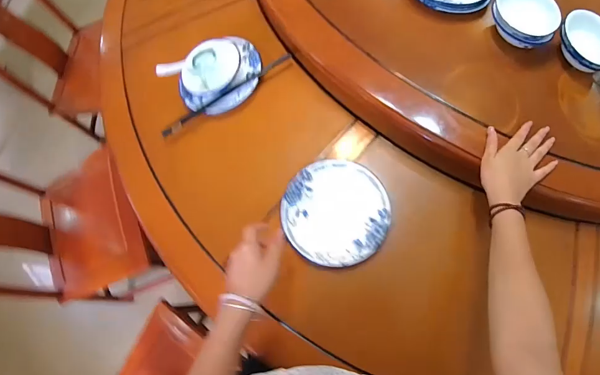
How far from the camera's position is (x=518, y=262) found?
0.36m

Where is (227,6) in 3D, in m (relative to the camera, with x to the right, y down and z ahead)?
(-0.175, -0.409, 0.796)

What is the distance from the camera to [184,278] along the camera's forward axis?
1.961ft

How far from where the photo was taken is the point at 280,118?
633 millimetres

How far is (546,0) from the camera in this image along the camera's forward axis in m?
0.46

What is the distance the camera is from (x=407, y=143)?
21.95 inches

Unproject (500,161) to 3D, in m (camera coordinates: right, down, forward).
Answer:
(0.272, -0.035, 0.469)

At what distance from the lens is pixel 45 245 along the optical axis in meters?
1.06

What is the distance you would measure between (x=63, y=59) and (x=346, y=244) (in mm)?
1361

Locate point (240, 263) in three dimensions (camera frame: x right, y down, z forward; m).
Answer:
(-0.075, 0.094, 0.469)

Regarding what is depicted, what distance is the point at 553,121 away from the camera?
492 millimetres

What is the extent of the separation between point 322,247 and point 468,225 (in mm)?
226

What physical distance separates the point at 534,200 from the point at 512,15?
290mm

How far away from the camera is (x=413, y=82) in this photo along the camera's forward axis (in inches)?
21.64

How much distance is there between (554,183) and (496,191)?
12.4 cm

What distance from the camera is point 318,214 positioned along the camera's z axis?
58.1 centimetres
